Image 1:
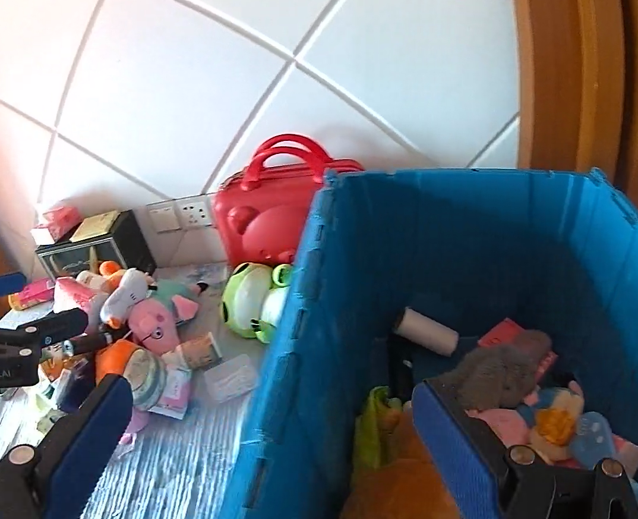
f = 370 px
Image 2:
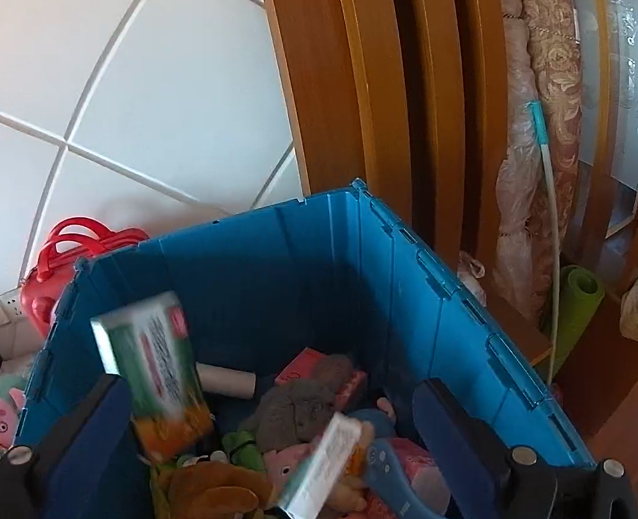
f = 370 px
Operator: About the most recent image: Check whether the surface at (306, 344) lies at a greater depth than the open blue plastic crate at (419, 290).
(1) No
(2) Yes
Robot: (2)
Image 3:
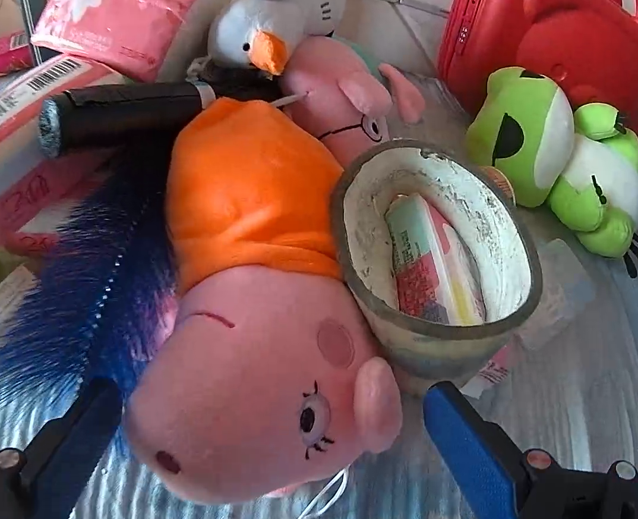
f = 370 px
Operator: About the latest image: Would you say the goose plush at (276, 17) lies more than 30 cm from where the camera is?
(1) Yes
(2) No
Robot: (2)
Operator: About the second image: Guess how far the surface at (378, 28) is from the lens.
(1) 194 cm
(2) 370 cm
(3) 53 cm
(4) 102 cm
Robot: (3)
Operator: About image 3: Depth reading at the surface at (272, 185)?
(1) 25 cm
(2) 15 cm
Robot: (2)
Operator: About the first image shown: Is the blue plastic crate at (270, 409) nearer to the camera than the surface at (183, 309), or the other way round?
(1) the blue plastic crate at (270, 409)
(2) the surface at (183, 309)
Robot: (1)
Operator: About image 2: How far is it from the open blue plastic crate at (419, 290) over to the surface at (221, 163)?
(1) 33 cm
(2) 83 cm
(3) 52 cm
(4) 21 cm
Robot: (3)
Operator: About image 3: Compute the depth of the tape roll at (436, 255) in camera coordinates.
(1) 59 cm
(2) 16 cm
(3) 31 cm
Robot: (2)
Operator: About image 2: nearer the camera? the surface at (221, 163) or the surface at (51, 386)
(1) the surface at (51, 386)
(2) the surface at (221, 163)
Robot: (1)
